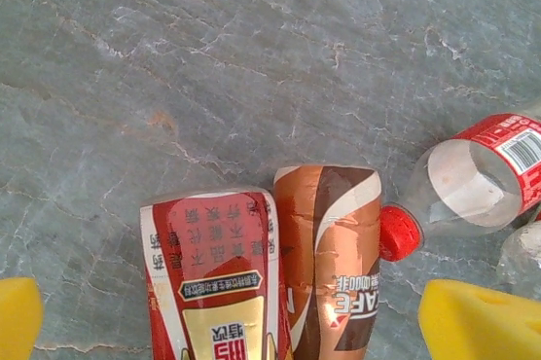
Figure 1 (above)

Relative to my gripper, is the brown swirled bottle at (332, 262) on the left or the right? Looks like right.
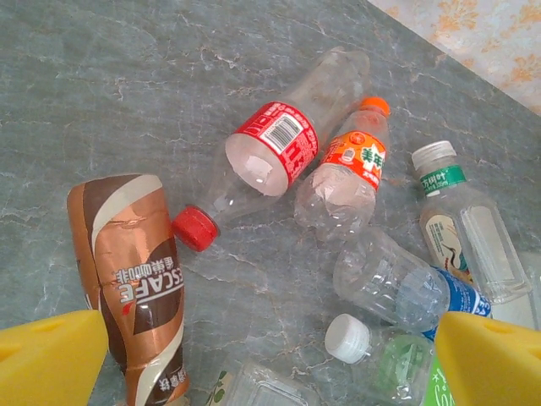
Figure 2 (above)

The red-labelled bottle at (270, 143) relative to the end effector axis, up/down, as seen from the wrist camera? You need 0.6cm up.
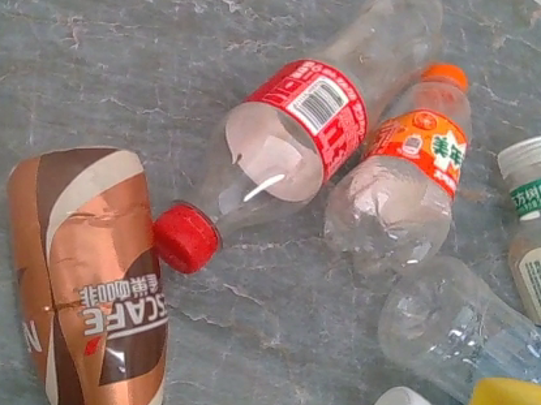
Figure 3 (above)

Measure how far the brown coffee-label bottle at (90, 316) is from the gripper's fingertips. 10.4cm, roughly.
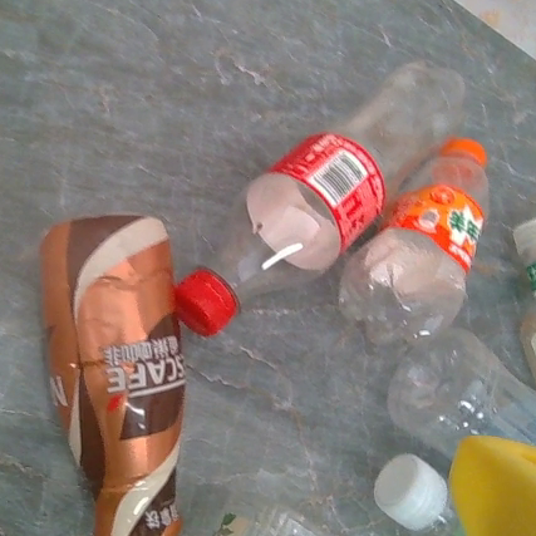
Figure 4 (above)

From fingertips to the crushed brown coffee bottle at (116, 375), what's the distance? Estimated at 10.4cm.
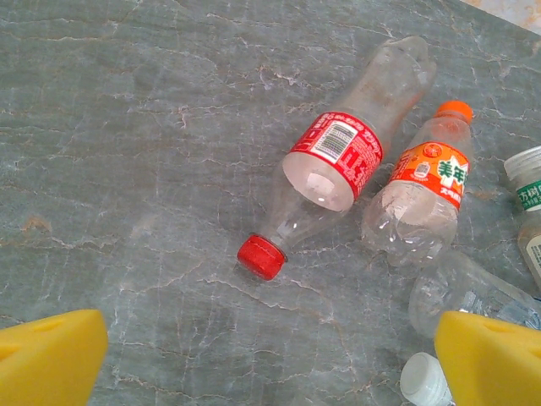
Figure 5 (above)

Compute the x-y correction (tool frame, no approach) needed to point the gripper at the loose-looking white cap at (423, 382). Jog 9.6cm right and 11.8cm down.
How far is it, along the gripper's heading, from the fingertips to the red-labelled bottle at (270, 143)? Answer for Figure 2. Approximately 16.6cm.
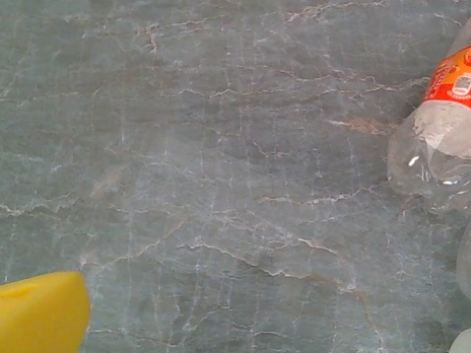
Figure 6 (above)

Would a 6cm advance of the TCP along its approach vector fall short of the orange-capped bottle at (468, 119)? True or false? True
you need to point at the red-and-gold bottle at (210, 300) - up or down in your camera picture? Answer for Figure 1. It has to go down to point at the red-and-gold bottle at (210, 300).
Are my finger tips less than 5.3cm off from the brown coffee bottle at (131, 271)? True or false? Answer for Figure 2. False
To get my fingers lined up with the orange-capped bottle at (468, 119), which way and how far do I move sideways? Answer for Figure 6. It comes to 9.5cm right.
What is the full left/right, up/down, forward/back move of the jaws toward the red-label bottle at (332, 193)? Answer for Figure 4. 6.2cm right, 0.2cm up and 17.2cm forward.
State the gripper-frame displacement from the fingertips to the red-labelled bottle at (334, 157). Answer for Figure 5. Approximately 4.3cm right, 0.2cm up and 14.8cm forward.
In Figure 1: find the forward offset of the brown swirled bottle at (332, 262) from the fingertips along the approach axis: Estimated 7.7cm.
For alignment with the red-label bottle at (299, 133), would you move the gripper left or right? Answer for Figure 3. Right, judging by the image.
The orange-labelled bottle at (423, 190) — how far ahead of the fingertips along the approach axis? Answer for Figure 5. 14.7cm forward.
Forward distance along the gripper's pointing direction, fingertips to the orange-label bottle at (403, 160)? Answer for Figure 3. Roughly 18.8cm.
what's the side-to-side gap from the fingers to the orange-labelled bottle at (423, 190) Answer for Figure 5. Close to 10.7cm right.
